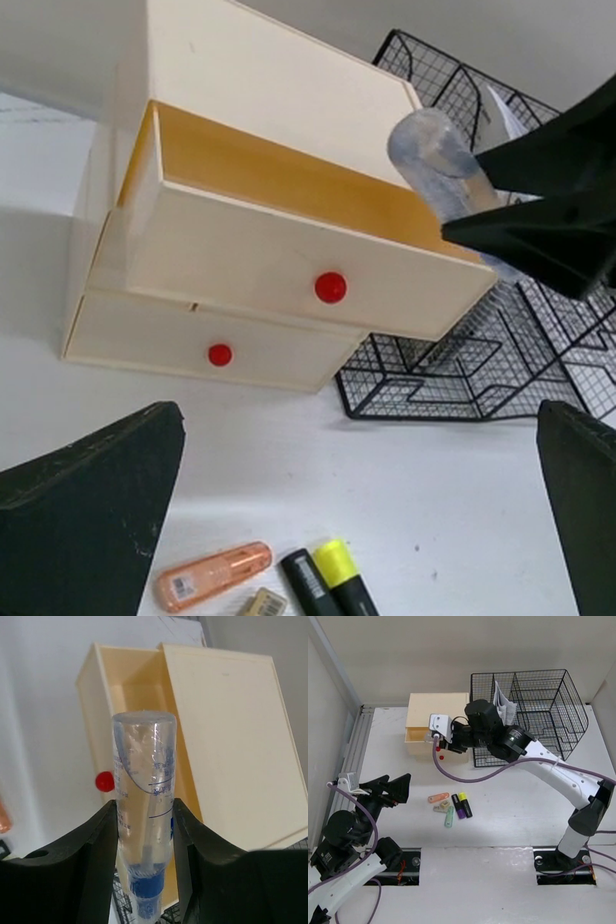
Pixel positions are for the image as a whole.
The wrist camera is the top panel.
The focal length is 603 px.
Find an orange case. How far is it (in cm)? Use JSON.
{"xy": [214, 576], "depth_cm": 40.9}
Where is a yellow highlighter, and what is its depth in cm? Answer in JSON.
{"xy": [352, 601], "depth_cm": 45.1}
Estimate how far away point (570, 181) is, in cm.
29.7
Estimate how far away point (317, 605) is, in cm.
43.6
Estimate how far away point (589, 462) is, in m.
0.114
